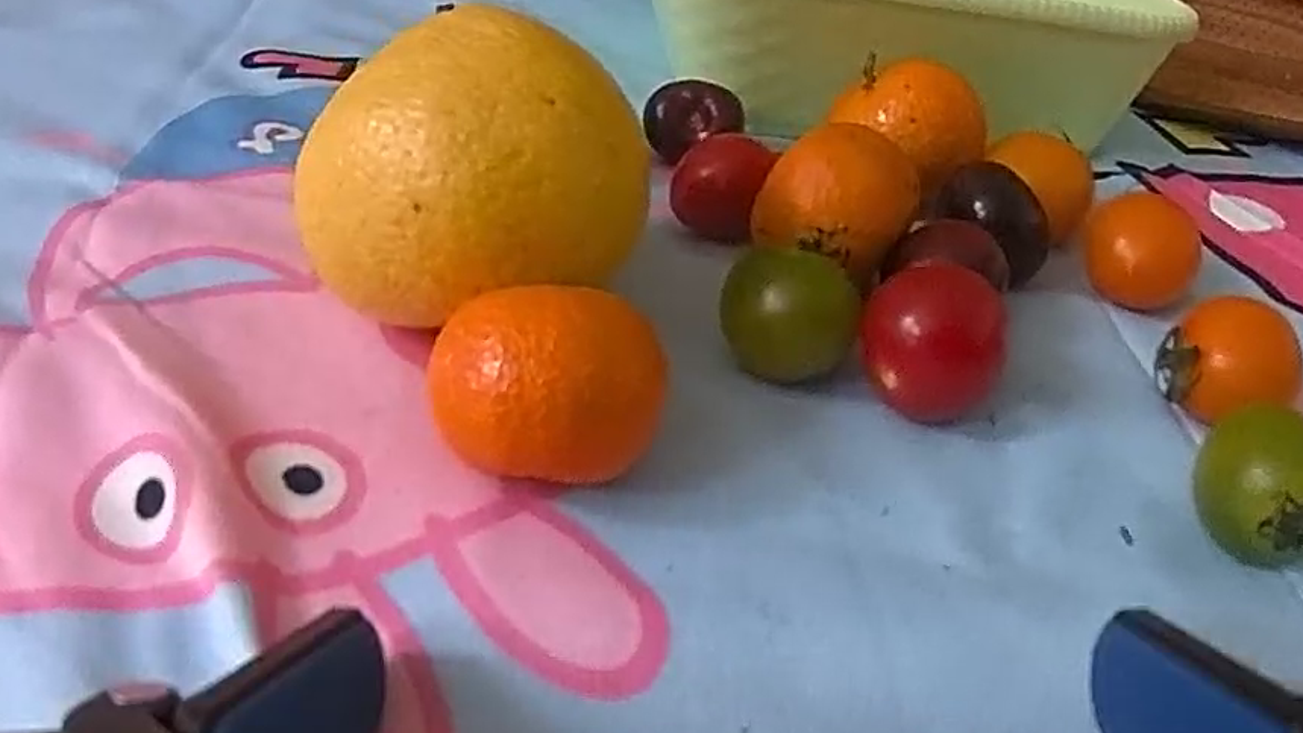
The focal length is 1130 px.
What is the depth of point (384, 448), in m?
0.188
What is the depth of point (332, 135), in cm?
18.6
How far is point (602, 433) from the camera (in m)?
0.174
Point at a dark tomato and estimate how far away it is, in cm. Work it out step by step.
Pixel: (950, 252)
Edges: (896, 245), (1006, 258)
Size in the image = sqrt((1006 - 896)^2 + (258 - 245)^2) = 111 px
Physical size ≈ 2.4 cm
Depth = focal length * physical size / size in the image = 1130 * 2.4 / 111 = 24.4 cm
